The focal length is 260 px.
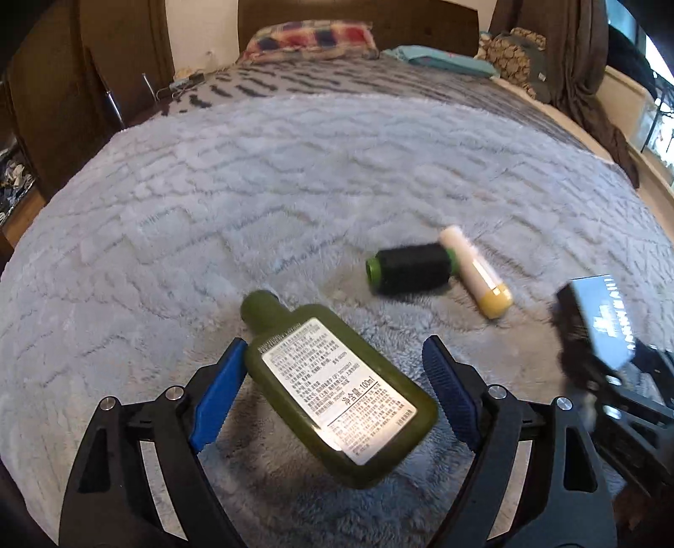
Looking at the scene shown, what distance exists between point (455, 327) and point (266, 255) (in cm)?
12.4

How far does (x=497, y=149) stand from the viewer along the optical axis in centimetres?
27.5

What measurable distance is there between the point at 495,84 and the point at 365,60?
64.1 centimetres

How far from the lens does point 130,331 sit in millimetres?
121

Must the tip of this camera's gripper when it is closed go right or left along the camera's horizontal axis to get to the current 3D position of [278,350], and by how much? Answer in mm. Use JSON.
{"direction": "left", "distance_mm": 24}

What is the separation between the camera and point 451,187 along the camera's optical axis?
0.211m

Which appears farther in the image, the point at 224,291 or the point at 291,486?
the point at 224,291

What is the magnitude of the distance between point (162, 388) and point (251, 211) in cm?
14.1

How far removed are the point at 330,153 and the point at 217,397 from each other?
0.795ft

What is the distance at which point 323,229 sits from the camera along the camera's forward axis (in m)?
0.179

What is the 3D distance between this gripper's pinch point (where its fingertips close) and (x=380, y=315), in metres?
0.027

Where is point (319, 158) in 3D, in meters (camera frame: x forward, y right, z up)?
(0.241, -0.018, 0.112)

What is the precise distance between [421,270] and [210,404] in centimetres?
11.8

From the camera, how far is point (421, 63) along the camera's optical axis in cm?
85.9

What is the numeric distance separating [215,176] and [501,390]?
0.270 m

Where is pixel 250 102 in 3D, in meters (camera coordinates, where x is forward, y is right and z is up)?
(0.382, -0.161, 0.310)

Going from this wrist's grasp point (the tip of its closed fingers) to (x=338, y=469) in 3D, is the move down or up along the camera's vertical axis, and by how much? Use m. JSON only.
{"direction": "down", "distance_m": 0.033}

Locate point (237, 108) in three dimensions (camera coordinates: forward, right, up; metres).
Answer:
(0.363, -0.176, 0.285)

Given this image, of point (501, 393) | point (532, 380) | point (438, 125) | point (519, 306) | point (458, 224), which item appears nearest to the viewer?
point (501, 393)

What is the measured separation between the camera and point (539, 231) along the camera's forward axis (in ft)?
0.583

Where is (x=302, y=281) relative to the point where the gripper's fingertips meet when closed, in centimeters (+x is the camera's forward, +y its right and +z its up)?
(2.1, -2.1, 2.9)

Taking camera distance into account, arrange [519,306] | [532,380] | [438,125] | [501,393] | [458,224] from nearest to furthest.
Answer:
1. [501,393]
2. [532,380]
3. [519,306]
4. [458,224]
5. [438,125]

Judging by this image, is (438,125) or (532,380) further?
(438,125)

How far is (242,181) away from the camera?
216 mm

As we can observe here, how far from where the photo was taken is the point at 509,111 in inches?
20.69

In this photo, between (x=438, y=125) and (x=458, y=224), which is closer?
(x=458, y=224)

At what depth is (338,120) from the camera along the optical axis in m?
0.310
